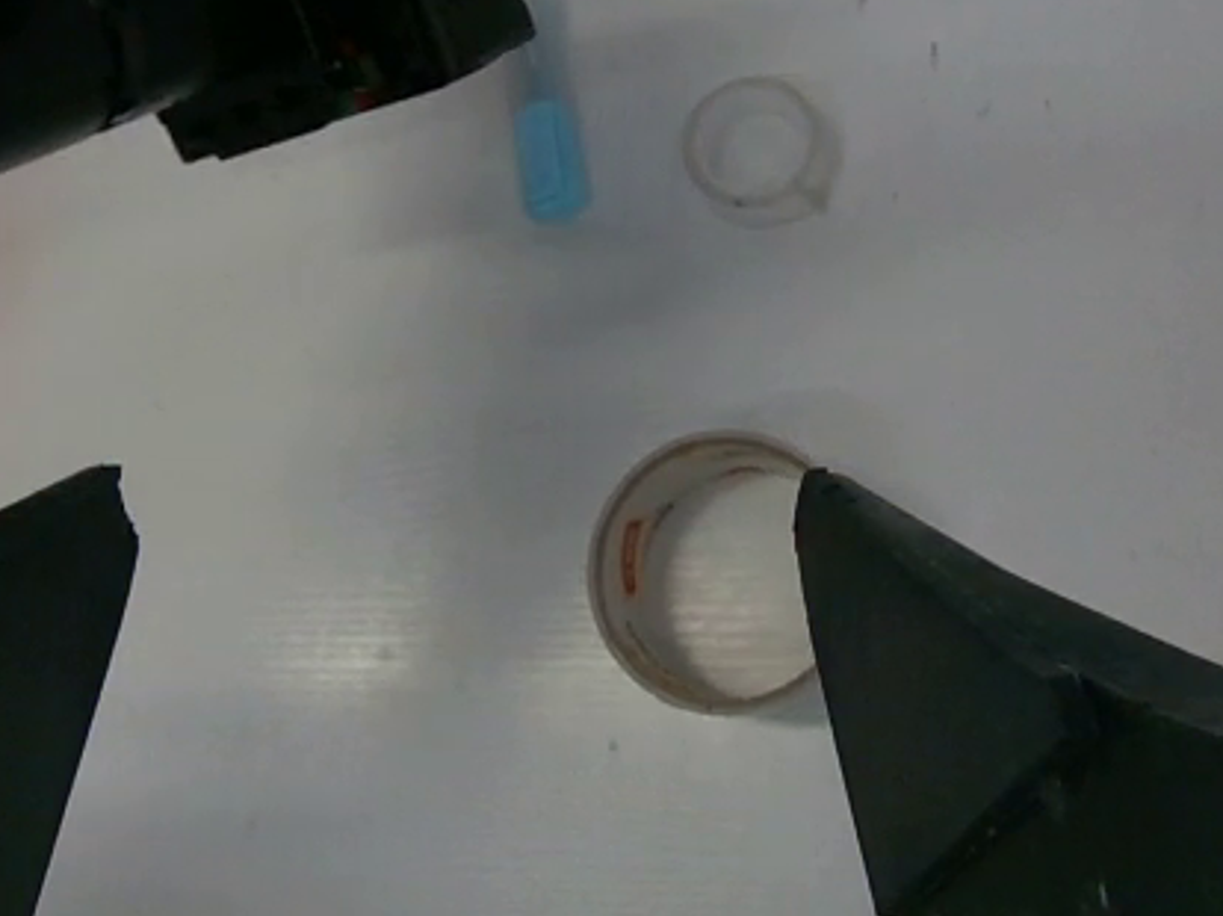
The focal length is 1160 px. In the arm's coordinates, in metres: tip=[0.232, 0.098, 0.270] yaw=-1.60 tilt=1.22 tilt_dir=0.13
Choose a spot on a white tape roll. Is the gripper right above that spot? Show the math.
White tape roll: pixel (692, 465)
Spot straight below the gripper: (818, 641)
Gap right in the picture ~ -0.032 m
Gap up in the picture ~ 0.054 m
Picture right, in the arm's axes = (cos(yaw), sin(yaw)) = (cos(-1.60), sin(-1.60)) = (-0.029, -1.000)
Picture up, in the arm's axes = (-sin(yaw), cos(yaw)) = (1.000, -0.029)
Move = gap right * picture right + gap up * picture up = -0.032 * (-0.029, -1.000) + 0.054 * (1.000, -0.029) = (0.055, 0.030) m
Goal = tip + move = (0.232, 0.098) + (0.055, 0.030) = (0.287, 0.128) m
Distance to move = sqrt(0.055**2 + 0.030**2) = 0.063 m
Lined up (within 0.02 m)? 0.063 >= 0.02, so no
